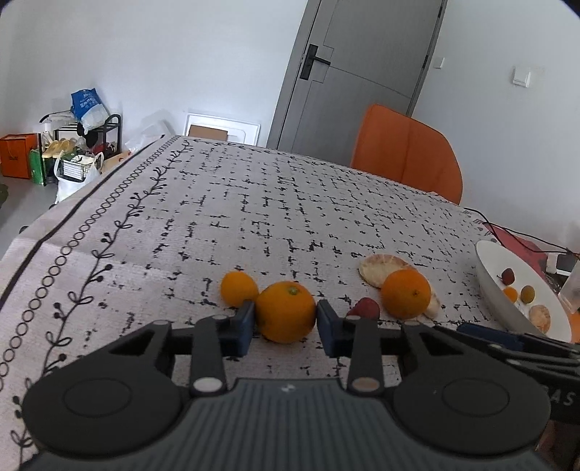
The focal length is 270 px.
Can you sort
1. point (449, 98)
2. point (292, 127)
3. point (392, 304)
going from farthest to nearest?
point (292, 127)
point (449, 98)
point (392, 304)

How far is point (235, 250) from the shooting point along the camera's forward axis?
219 millimetres

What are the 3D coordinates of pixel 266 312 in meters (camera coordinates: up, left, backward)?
(-0.038, 0.012, -0.143)

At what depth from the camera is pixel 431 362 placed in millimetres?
63

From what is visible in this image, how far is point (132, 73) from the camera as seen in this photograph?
123.0cm

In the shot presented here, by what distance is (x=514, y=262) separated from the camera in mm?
319

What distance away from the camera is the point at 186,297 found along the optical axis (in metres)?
0.167

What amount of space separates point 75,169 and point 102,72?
0.698 meters

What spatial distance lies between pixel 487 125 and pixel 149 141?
1773 millimetres

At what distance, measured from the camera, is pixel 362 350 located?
7.7 cm

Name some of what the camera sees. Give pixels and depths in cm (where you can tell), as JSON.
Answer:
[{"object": "red fruit", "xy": [364, 308], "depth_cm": 18.0}, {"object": "orange chair", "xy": [405, 152], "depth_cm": 79.4}, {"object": "plate", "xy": [487, 275], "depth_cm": 23.9}, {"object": "glass", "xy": [572, 290]}, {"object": "small orange fruit", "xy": [239, 287], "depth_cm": 16.9}, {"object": "grey patterned cloth", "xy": [253, 202], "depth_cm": 29.3}]

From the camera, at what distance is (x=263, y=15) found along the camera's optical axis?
1146 millimetres

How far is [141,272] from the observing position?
0.170 meters

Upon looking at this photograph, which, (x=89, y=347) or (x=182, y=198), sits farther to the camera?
(x=182, y=198)

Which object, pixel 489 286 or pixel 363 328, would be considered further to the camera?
pixel 489 286

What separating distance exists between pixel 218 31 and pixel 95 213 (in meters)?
1.560

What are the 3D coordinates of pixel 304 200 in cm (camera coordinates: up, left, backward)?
(5.2, -2.0, -33.2)

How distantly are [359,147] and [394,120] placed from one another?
202mm
